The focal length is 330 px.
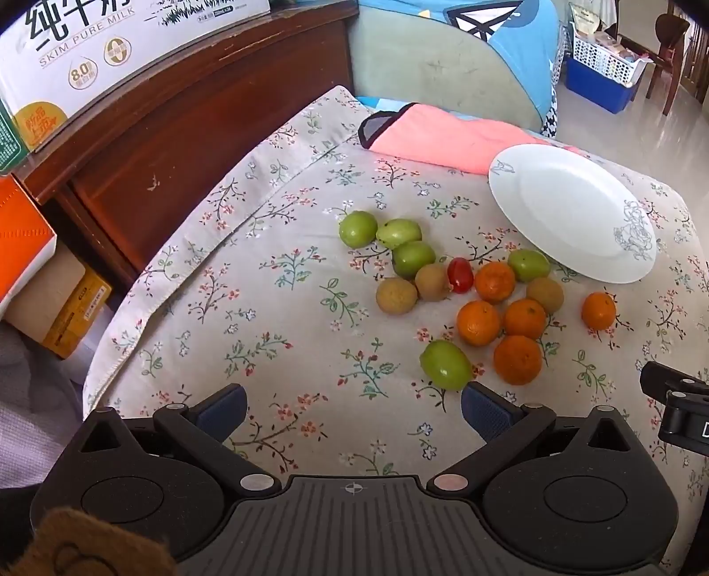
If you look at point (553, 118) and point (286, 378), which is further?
point (553, 118)

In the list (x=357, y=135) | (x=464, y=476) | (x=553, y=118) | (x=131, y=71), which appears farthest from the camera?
(x=553, y=118)

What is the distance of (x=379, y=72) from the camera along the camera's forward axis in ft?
1.461

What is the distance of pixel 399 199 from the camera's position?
314 millimetres

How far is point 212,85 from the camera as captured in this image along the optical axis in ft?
0.845

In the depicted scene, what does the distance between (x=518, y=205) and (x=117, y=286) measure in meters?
0.520

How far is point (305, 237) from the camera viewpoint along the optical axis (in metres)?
0.297

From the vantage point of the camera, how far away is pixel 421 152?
0.336 metres

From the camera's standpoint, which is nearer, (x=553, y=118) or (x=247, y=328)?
(x=247, y=328)

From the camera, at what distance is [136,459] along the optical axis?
59mm

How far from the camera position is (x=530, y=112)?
0.380m

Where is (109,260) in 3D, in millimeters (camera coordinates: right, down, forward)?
(-250, -47, 268)

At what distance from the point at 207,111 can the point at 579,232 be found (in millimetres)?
392

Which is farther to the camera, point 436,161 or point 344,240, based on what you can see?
point 436,161

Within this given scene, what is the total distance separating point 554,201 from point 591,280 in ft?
0.335

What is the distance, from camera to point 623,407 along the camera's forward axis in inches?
7.24

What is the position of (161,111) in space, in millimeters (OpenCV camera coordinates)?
(-177, -179, 226)

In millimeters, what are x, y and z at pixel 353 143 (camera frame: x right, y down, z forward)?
(-2, -212, 393)

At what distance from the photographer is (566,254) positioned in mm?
248

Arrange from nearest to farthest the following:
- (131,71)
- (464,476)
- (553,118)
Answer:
1. (464,476)
2. (131,71)
3. (553,118)

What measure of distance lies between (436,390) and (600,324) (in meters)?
0.142

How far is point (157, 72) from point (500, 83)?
43.3 centimetres

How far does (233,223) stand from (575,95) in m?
1.864
